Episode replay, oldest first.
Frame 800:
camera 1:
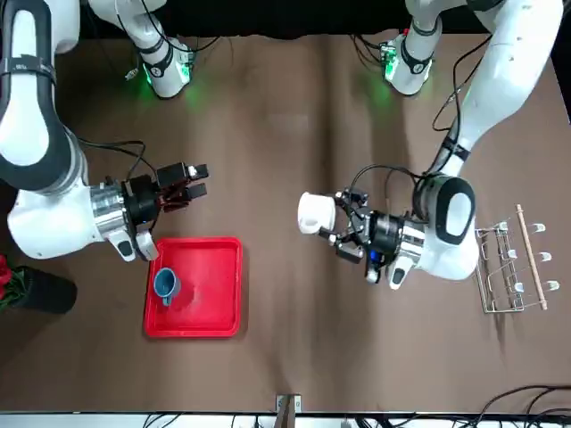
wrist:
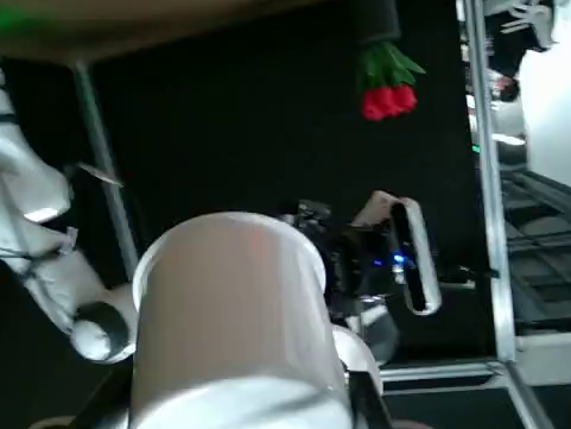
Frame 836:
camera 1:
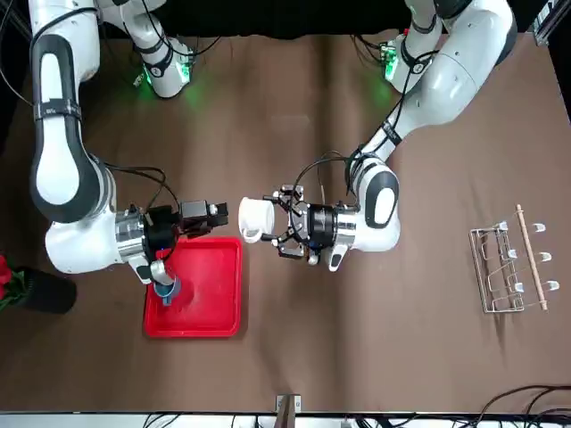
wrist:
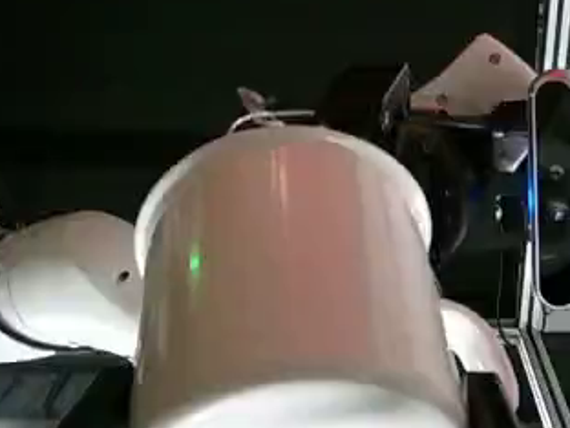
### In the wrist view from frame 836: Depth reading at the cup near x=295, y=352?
It's about 0.118 m away.

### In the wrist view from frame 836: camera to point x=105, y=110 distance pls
The camera is 1.362 m from point x=105, y=110.

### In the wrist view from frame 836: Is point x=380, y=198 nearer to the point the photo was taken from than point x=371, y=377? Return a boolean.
False

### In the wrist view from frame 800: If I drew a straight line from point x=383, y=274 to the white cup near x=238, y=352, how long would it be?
Around 0.364 m, point to point.

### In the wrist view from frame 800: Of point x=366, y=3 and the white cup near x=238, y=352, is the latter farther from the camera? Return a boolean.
False

